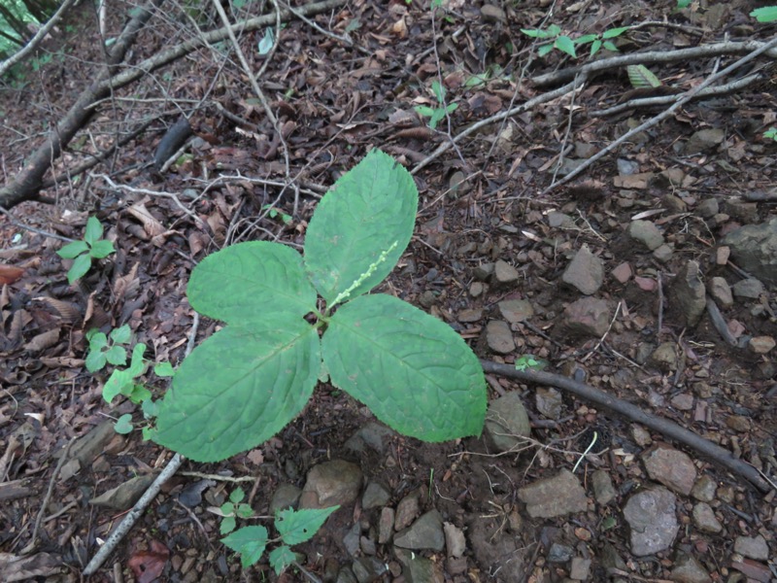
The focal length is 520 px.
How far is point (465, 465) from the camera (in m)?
0.459
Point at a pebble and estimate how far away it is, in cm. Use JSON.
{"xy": [652, 521], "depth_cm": 41.0}
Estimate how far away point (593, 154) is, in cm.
60.7
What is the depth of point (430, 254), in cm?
59.1
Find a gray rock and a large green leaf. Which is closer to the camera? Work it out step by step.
Gray rock: pixel (555, 496), depth ≈ 42.9 cm
Large green leaf: pixel (240, 388), depth ≈ 35.5 cm
Comparison: 35.5 < 42.9
Closer to the camera: large green leaf
